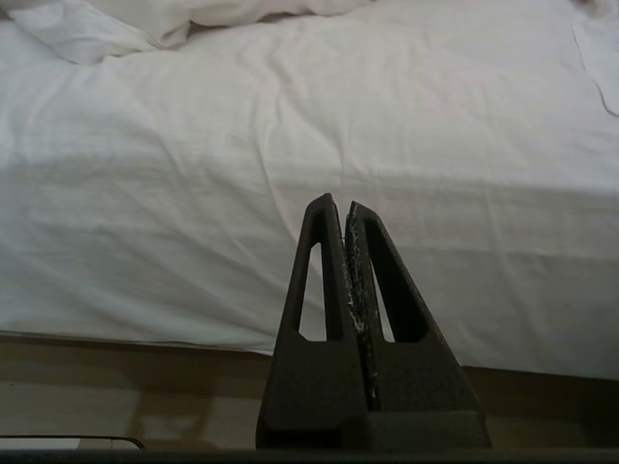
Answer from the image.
Which is farther from the spot the photo was taken from, point [362, 26] or point [105, 139]? I'd go with point [362, 26].
how much further back is point [277, 29] compared to point [459, 325]
Answer in cm. 9.1 centimeters behind.
Estimate the real-world distance between point [180, 341] and point [459, 325]. Answer in cm. Somewhere around 29.4 centimeters.
